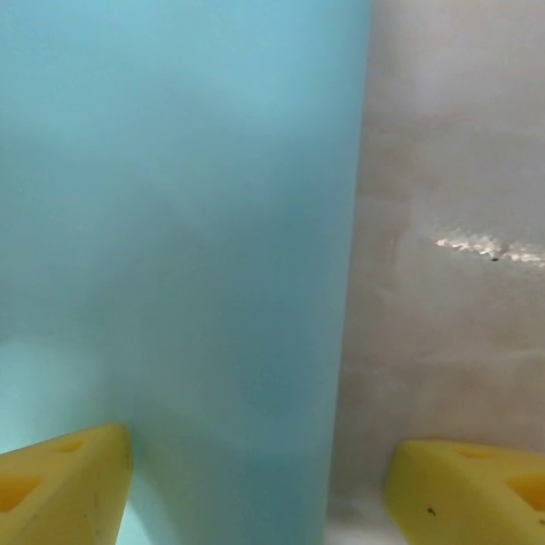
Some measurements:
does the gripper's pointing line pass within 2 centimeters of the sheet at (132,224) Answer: No.
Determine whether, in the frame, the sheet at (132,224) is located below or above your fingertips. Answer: Above.
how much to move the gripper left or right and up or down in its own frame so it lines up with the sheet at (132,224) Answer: 2.4 centimeters left and 4.6 centimeters up.
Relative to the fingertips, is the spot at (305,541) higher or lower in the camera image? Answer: Lower.
